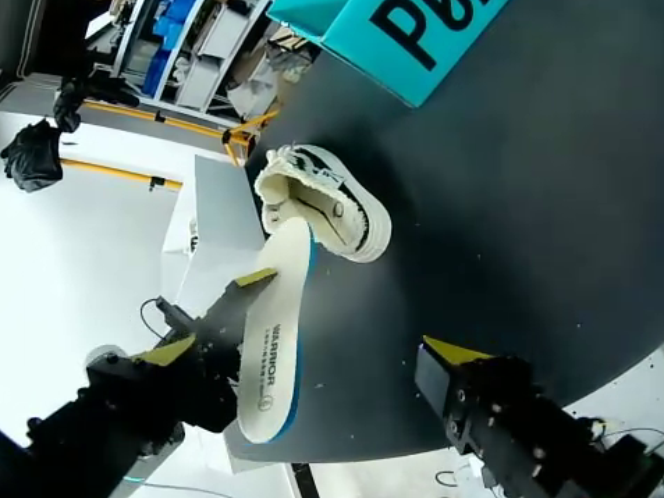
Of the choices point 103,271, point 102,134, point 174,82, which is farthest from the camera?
point 174,82

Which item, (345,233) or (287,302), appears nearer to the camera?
(287,302)

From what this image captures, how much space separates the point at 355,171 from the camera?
0.394 metres

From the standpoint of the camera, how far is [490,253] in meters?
0.242

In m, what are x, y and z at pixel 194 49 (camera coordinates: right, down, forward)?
(-1.031, -1.534, 1.679)

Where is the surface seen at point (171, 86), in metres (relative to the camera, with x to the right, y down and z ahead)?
(-1.320, -1.360, 1.913)

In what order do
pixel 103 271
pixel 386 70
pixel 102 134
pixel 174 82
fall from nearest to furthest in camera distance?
pixel 386 70 < pixel 103 271 < pixel 102 134 < pixel 174 82

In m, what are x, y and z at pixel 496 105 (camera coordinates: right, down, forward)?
(0.171, -0.145, 0.240)

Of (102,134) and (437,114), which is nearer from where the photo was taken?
(437,114)

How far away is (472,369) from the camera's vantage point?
0.262 feet

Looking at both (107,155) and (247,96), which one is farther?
(247,96)

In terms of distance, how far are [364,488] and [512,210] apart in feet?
5.143

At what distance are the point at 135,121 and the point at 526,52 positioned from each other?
234.8 cm

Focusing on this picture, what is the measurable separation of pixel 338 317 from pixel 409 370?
0.126 metres

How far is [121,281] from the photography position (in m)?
1.341

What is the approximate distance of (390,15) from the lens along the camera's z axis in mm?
211

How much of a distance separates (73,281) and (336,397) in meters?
1.612

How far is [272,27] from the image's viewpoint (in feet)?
5.888

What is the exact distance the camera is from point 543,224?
0.204 meters

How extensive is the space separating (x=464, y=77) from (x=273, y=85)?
2.233m

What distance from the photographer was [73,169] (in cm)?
132.0

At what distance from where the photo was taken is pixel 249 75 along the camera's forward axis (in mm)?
1965

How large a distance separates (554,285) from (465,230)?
10.4 centimetres
